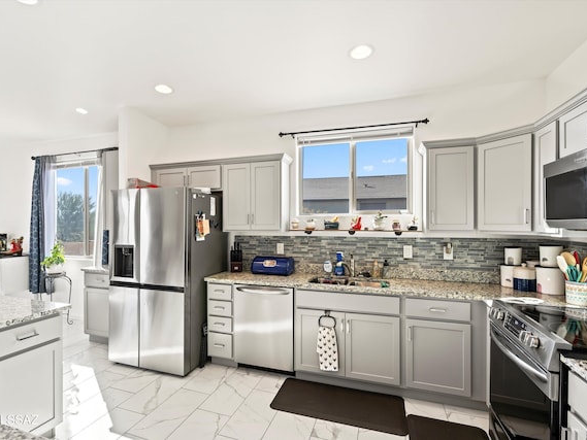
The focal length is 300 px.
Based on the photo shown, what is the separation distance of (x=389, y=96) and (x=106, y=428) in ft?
12.1

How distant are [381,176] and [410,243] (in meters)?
0.77

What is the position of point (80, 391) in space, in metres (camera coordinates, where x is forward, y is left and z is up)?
(2.49, 1.84, -1.48)

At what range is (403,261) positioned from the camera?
305cm

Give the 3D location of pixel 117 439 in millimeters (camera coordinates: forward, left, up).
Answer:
(1939, 1182, -1468)

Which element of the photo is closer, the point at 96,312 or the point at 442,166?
the point at 442,166

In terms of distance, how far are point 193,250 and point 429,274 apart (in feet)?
7.57

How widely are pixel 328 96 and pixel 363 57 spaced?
0.75 metres

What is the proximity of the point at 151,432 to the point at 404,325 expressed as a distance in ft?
6.69

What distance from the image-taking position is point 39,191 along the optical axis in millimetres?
4367

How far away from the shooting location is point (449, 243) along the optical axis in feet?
9.61

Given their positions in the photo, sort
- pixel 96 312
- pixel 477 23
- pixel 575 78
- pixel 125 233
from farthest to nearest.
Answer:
1. pixel 96 312
2. pixel 125 233
3. pixel 575 78
4. pixel 477 23

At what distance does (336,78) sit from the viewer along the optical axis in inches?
106

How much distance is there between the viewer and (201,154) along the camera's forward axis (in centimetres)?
378

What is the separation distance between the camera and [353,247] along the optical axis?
3199 millimetres

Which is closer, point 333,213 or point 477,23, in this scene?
point 477,23

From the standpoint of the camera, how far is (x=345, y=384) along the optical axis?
2.69 m

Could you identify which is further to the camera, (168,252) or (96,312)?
(96,312)

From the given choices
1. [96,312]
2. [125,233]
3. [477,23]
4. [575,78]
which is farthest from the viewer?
[96,312]

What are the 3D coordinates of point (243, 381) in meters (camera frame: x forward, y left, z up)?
(2.73, 0.46, -1.49)

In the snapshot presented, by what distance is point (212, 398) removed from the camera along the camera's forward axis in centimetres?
245

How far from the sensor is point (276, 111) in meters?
3.44

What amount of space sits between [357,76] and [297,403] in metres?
2.80
